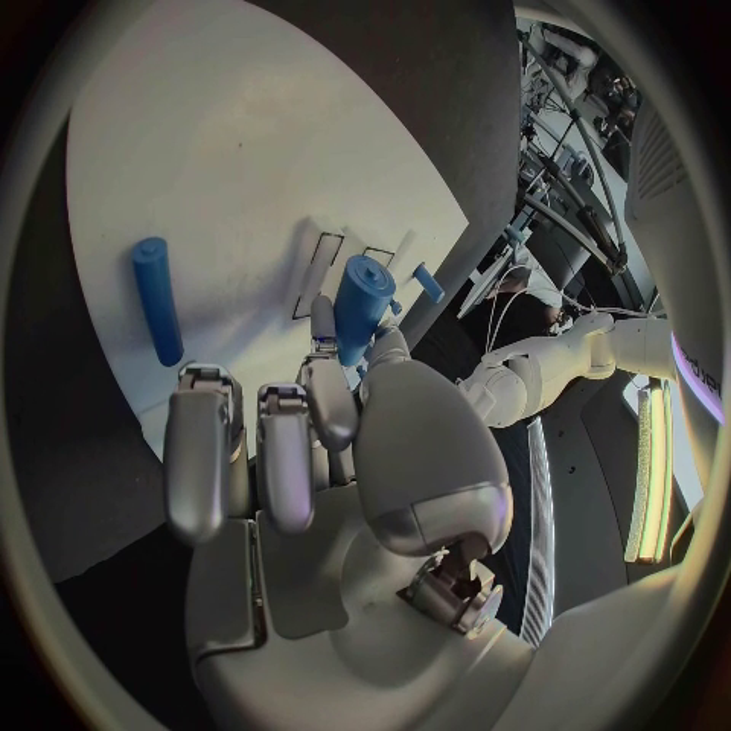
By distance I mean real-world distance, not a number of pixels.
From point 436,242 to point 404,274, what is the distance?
0.059 metres

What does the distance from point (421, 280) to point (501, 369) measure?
195 millimetres

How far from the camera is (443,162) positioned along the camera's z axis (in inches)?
5.32

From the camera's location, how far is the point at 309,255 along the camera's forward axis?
117mm

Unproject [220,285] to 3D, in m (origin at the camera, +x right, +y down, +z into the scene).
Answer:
(-0.071, -0.032, 0.086)

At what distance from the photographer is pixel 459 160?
0.145m

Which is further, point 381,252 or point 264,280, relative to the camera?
point 381,252

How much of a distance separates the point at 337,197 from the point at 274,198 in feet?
0.122

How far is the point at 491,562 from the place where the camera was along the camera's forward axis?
93.5 cm

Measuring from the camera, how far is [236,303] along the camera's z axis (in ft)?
0.335

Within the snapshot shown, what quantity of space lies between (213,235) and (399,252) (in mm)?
161

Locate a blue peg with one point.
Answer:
[361,302]

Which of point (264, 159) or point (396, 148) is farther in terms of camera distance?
point (396, 148)

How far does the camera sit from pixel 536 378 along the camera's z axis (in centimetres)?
28.0

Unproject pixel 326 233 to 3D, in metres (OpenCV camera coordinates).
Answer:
(-0.020, -0.062, 0.111)

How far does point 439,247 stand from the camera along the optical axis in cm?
24.8

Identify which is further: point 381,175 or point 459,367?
point 459,367

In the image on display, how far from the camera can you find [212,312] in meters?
0.093
